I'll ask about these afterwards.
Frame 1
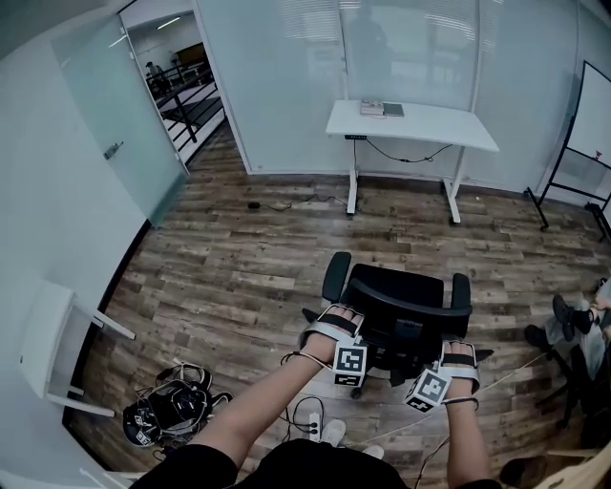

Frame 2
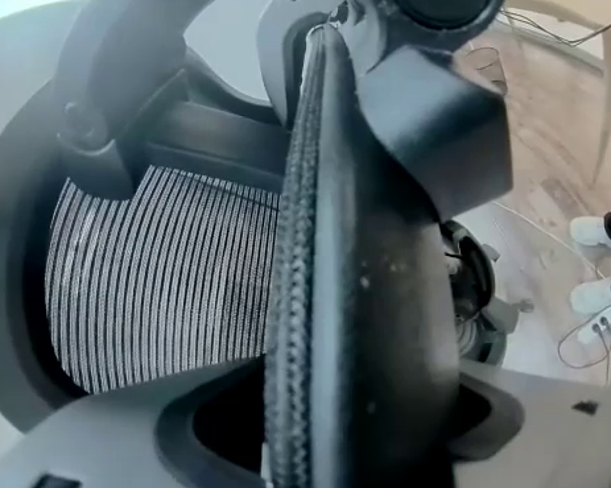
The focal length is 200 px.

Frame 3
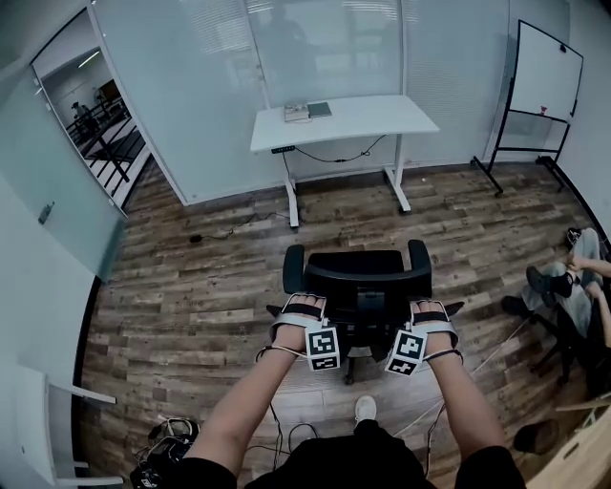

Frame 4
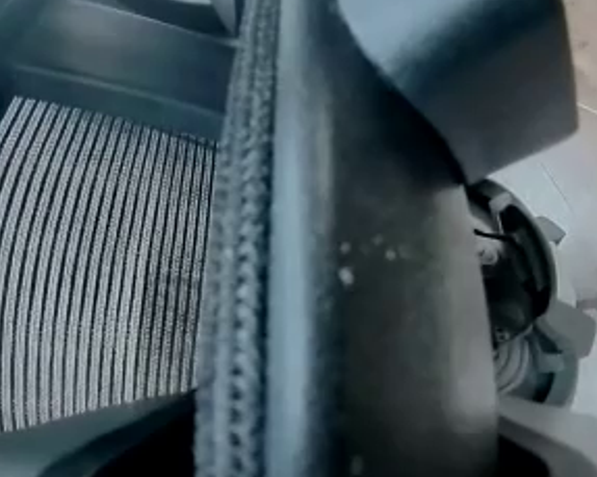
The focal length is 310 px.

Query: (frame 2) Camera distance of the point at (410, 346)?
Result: 54 millimeters or so.
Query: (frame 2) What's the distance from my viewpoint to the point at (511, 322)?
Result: Approximately 307 millimeters.
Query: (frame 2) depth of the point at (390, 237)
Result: 65 millimeters or so.
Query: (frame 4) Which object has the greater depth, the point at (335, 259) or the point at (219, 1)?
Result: The point at (219, 1) is farther.
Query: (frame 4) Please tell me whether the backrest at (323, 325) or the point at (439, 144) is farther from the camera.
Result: The farther one is the point at (439, 144).
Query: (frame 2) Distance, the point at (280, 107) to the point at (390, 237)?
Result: roughly 160 millimeters
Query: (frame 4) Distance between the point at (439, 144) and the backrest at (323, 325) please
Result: 65 millimeters or so.
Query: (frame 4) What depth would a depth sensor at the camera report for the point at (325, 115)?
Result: Looks like 70 millimeters.
